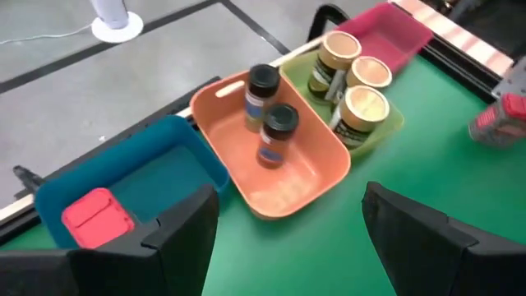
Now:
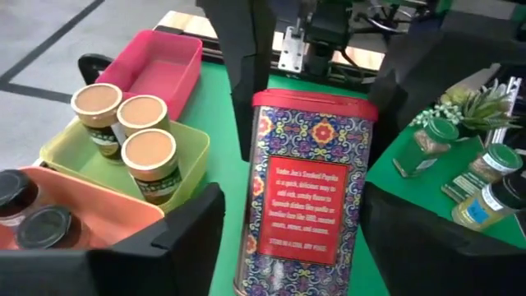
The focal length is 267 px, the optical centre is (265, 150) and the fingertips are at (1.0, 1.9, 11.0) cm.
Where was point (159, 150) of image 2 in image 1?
[374, 108]
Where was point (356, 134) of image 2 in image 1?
out of view
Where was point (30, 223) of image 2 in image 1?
[276, 109]
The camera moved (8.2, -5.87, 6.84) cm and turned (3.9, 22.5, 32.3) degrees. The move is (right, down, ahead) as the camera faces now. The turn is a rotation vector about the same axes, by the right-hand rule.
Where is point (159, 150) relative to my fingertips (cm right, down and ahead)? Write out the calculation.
Same point in image 1: (374, 108)
Lens distortion: small
Without the rotation = (374, 108) rotated by (-3.9, -22.5, -32.3) degrees = (237, 107)
Parallax in x = 237 − 159 = 78 px
Pixels from centre = 237 − 265 = -28 px
Depth = (focal length × move right − pixels from centre × move ahead) ÷ parallax = (267 × 8.2 − (-28) × 6.84) ÷ 78 = (2189.4 − (-191.52)) ÷ 78 = 2380.92 ÷ 78 = 30.5 cm
Right of the camera = (x − centre x) × depth ÷ focal length = (159 − 265) × 30.5 ÷ 267 = -12.1 cm
Down from the camera = (y − centre y) × depth ÷ focal length = (150 − 150) × 30.5 ÷ 267 = 0.0 cm
From the fingertips = (right, down, depth) − fingertips = (-12.1, 0.0, 30.5) − (1.0, 1.9, 11.0) = (-13.1, -1.9, 19.5) cm
Between the fingers? no
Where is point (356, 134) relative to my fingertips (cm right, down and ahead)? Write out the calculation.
Same point in image 1: out of view, so can't triangulate
Depth by eye ≈ 9.3 cm
Right of the camera = (x − centre x) × depth ÷ focal length = (356 − 265) × 9.3 ÷ 267 = 3.2 cm
Down from the camera = (y − centre y) × depth ÷ focal length = (134 − 150) × 9.3 ÷ 267 = -0.6 cm
From the fingertips = (right, down, depth) − fingertips = (3.2, -0.6, 9.3) − (1.0, 1.9, 11.0) = (2.2, -2.5, -1.7) cm
Between the fingers? no
